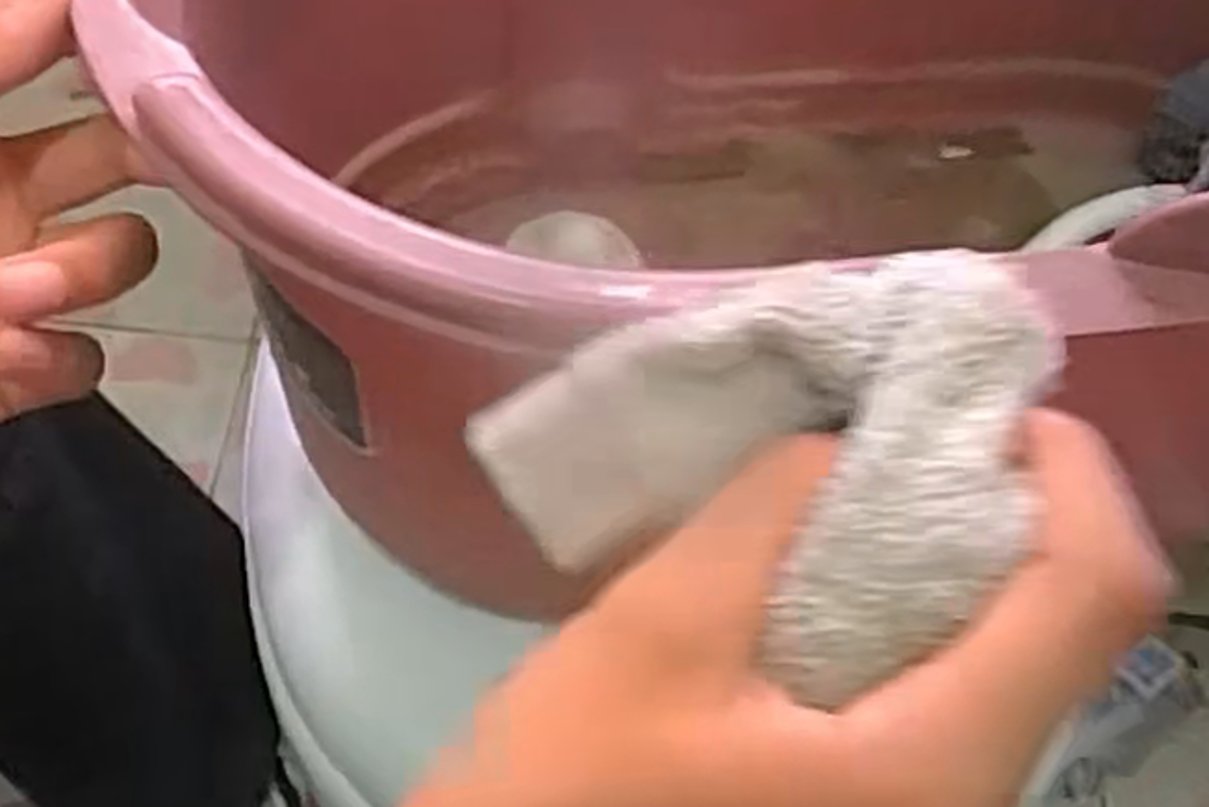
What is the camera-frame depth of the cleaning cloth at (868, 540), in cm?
21.8
